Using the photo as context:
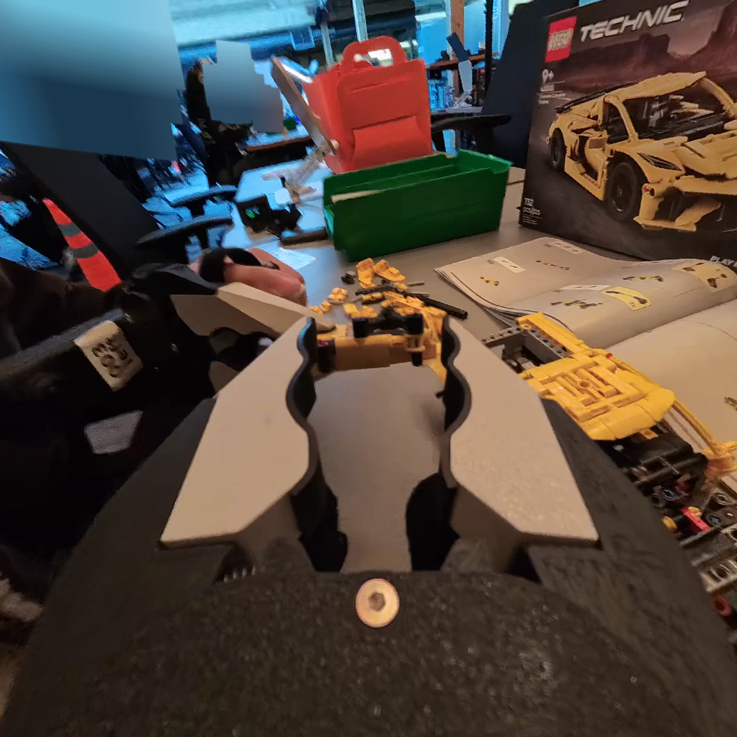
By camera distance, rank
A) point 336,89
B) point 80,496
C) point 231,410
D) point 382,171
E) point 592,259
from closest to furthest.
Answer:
point 231,410 < point 80,496 < point 592,259 < point 382,171 < point 336,89

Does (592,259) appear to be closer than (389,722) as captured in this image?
No

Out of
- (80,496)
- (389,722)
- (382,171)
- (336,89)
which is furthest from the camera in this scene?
(336,89)

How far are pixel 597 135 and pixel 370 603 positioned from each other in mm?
571

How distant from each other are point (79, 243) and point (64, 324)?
2.017 m

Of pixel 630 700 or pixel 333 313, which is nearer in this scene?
pixel 630 700

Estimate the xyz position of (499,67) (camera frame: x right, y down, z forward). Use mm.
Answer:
(504, -1148, 1292)

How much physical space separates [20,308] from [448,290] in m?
0.437

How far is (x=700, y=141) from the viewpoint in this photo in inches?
13.20

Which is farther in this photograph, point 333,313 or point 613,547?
point 333,313

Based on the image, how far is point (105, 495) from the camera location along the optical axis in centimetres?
28.0

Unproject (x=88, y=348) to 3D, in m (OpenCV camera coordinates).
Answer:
(-0.167, -0.013, 0.221)

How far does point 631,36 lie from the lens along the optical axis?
1.171 ft

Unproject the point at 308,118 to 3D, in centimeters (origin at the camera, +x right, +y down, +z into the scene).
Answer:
(-15.4, -66.2, 92.2)

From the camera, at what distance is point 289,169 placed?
155.5 centimetres

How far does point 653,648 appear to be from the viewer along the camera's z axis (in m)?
0.048

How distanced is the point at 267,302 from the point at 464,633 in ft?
0.530

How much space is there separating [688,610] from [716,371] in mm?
286

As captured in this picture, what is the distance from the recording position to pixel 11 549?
22.2cm

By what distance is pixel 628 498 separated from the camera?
0.217 feet

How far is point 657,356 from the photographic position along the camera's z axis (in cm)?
26.3

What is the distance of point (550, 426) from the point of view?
0.269ft

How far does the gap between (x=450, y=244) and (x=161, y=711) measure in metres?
0.613
